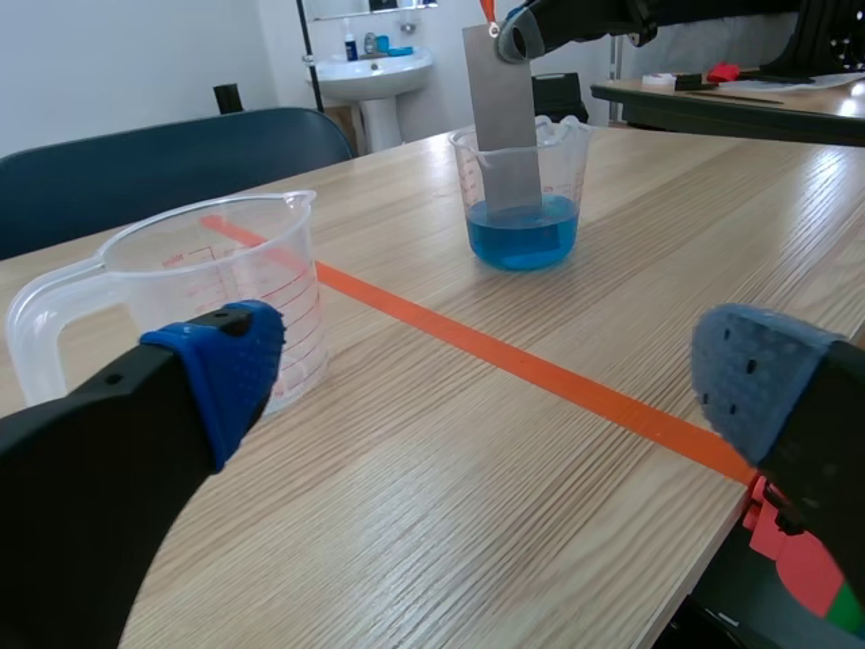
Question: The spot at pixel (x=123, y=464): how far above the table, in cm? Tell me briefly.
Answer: Its height is 10.9 centimetres.

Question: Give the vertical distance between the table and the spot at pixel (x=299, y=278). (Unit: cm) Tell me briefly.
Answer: It's 6.5 centimetres up.

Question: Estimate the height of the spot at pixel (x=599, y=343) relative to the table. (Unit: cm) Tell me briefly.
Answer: Its height is 0.0 centimetres.

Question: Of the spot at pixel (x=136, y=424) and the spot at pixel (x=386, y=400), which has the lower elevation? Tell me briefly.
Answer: The spot at pixel (x=386, y=400) is lower.

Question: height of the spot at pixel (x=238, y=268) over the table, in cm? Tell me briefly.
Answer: It's 8.1 centimetres up.

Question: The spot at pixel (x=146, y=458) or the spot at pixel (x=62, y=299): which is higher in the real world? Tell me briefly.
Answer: It's the spot at pixel (x=146, y=458).

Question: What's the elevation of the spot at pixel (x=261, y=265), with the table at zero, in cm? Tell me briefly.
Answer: It's 7.9 centimetres up.

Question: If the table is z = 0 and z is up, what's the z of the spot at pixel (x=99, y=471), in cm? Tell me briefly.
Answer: It's 11.1 centimetres up.

